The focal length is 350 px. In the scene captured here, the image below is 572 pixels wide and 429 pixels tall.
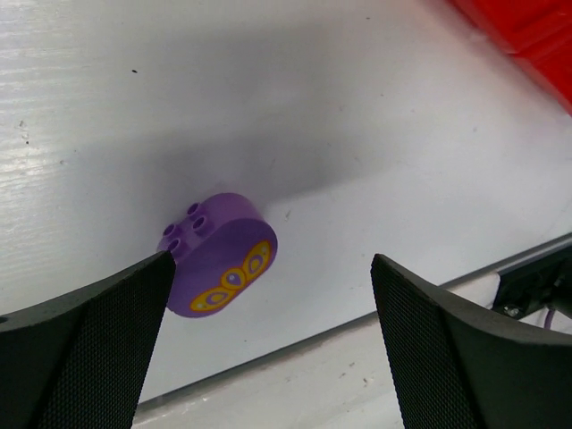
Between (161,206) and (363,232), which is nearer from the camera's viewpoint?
(161,206)

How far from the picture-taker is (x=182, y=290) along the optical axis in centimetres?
15.9

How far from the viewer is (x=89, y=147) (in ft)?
0.492

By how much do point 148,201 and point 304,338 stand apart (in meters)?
0.155

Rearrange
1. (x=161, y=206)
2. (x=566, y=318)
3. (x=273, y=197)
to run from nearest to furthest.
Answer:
1. (x=161, y=206)
2. (x=273, y=197)
3. (x=566, y=318)

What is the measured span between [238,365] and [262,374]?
2.2 cm

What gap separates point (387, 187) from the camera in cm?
22.7

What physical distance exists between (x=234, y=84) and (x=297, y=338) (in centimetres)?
18.1

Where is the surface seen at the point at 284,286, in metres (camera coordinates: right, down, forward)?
(0.000, 0.046, 0.230)

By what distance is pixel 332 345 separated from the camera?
27.1cm

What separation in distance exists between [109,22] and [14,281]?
124mm

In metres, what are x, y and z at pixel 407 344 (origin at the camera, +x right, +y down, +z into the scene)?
(0.038, 0.039, 0.107)

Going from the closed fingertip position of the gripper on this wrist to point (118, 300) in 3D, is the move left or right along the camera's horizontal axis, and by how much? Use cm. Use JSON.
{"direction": "left", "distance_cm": 4.3}

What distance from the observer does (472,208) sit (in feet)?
0.889

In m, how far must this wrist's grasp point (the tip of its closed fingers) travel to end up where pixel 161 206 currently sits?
0.065

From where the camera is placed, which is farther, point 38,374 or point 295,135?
point 295,135

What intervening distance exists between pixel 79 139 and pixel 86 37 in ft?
0.133

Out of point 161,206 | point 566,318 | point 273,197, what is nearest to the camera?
point 161,206

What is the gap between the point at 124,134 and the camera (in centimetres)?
15.3

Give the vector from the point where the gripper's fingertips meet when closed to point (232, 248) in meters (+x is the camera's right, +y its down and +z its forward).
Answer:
(-0.018, -0.003, 0.011)

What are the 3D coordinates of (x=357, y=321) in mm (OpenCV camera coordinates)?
(57, 83, 276)

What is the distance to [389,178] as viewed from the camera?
224mm

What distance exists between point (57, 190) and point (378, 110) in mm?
167

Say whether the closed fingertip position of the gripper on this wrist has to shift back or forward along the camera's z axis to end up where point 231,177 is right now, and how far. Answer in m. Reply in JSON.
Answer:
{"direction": "forward", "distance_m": 0.033}

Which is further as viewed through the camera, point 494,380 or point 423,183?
point 423,183

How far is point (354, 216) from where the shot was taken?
22.6 cm

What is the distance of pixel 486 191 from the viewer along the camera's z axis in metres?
0.268
